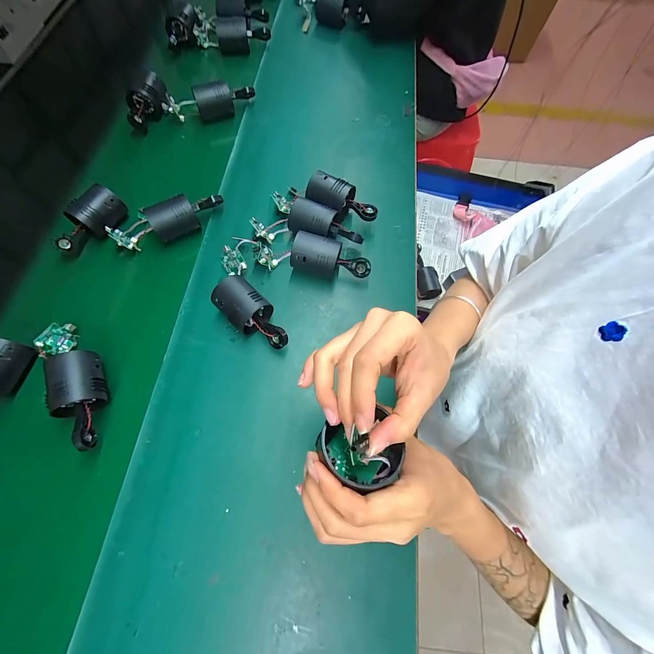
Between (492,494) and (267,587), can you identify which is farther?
(267,587)

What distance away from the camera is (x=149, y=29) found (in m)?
0.915

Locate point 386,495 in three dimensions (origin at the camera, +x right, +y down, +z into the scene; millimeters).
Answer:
(35, 99, 175)

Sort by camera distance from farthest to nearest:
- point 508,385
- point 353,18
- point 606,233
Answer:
point 353,18 > point 508,385 > point 606,233

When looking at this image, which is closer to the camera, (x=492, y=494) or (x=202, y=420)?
(x=492, y=494)

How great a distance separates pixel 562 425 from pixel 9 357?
1.939 ft

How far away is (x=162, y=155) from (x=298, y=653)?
0.883 meters

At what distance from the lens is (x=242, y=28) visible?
67.9 centimetres

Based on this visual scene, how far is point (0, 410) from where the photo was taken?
0.381 meters

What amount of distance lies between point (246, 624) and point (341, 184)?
0.558 meters

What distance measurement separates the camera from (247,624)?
30.3 centimetres

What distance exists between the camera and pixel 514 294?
0.269 meters

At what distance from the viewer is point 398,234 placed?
500 mm

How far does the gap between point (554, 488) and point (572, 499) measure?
0.012m

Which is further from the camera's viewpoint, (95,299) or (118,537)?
(95,299)

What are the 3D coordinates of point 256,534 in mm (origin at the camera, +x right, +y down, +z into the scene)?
(-79, 234, 335)

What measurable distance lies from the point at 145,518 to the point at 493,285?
46.5 centimetres

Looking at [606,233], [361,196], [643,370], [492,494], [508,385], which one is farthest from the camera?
[361,196]

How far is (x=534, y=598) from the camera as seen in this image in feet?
0.903

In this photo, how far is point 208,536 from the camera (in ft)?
1.083

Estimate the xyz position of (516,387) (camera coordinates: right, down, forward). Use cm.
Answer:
(15.8, 5.1, 24.8)

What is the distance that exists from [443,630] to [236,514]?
102.5 centimetres

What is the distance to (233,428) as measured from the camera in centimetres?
39.1
